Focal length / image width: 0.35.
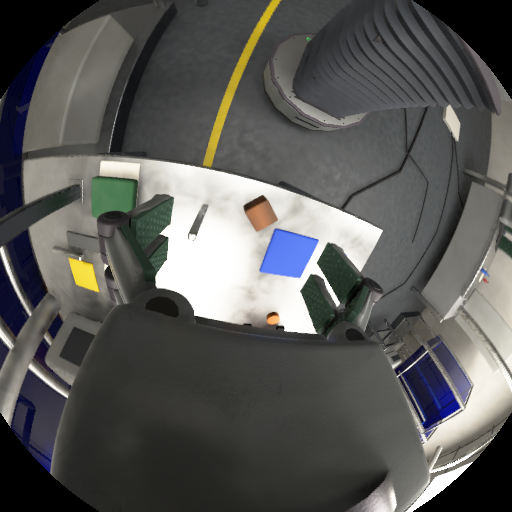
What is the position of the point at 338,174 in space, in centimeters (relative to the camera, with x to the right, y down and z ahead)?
(55.0, -54.3, 103.4)

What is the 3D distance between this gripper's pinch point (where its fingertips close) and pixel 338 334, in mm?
92

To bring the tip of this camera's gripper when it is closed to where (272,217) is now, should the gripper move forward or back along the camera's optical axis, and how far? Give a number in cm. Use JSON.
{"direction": "forward", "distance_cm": 14.4}

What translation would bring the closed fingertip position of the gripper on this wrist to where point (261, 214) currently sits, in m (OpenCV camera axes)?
(0.016, -0.059, 0.140)

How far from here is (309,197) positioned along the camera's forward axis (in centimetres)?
30.5

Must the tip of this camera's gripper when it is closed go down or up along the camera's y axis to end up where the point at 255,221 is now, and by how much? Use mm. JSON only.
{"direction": "up", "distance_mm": 49}

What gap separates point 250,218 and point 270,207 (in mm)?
35

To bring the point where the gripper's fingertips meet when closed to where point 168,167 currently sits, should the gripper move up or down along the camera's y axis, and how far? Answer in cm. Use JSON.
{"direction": "up", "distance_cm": 13.8}

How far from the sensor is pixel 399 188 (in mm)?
1125

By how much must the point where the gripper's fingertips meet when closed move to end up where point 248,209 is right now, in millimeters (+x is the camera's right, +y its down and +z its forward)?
(-4, -65, 134)

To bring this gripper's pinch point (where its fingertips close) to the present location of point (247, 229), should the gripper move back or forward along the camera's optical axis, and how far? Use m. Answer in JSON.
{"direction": "forward", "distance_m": 0.192}

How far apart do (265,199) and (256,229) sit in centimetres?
4.9

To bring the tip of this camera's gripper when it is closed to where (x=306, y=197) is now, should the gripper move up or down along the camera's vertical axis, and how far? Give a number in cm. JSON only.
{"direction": "up", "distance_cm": 10.1}

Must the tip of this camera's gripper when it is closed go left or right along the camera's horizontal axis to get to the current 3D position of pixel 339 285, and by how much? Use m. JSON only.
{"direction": "right", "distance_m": 0.060}

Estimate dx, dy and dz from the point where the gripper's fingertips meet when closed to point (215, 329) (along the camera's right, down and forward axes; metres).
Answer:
(-0.001, 0.020, -0.093)

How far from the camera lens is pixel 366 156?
97.6 centimetres

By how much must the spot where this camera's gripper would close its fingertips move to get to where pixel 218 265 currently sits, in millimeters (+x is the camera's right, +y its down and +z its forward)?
(-66, 23, 222)

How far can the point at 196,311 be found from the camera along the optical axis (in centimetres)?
40.8

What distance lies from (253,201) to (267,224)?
0.147 ft

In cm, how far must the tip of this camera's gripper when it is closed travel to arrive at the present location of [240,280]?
25.5
